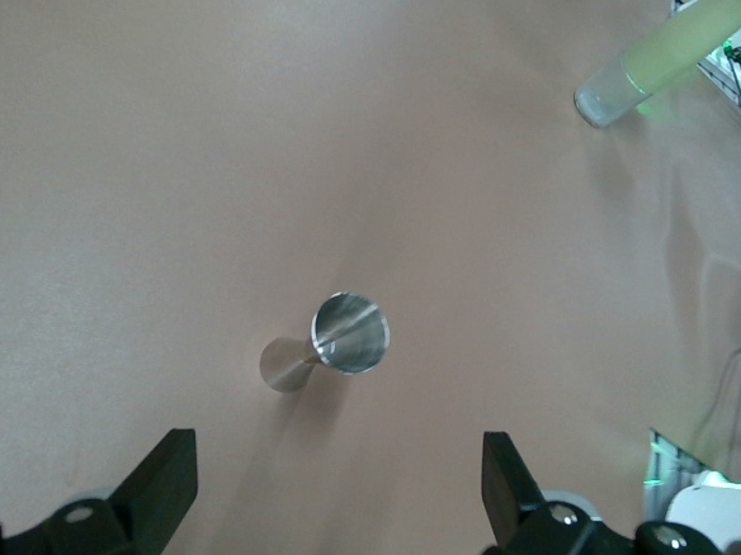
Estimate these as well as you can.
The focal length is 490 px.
Q: What is the distance that the fingertips are from the steel jigger seen at column 333, row 341? A rough figure will do.
A: About 115 mm.
